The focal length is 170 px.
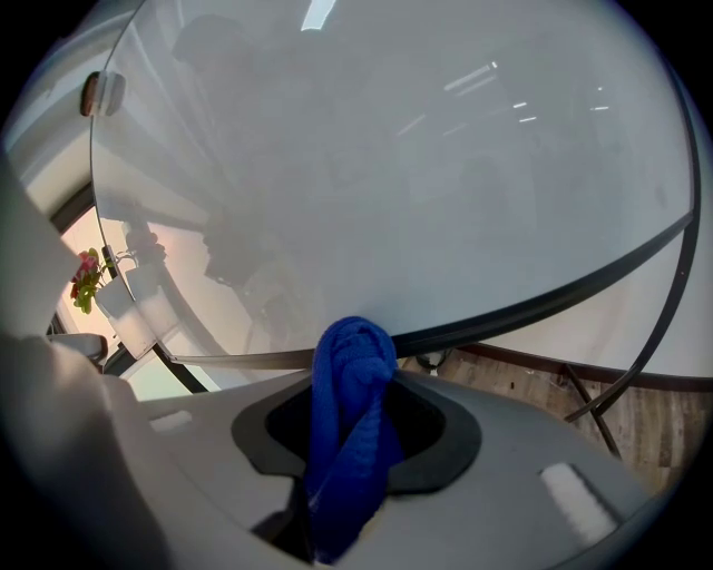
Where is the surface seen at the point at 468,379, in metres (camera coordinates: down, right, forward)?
(0.510, 0.588, 0.729)

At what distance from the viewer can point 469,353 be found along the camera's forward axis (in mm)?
854

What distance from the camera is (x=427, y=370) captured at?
2.917ft

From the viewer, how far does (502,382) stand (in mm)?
620

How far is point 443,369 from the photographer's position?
0.85 meters

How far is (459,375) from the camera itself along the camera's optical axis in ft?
2.52

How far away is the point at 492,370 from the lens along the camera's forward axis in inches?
27.61

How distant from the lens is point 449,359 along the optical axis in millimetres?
886

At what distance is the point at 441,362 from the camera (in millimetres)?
889
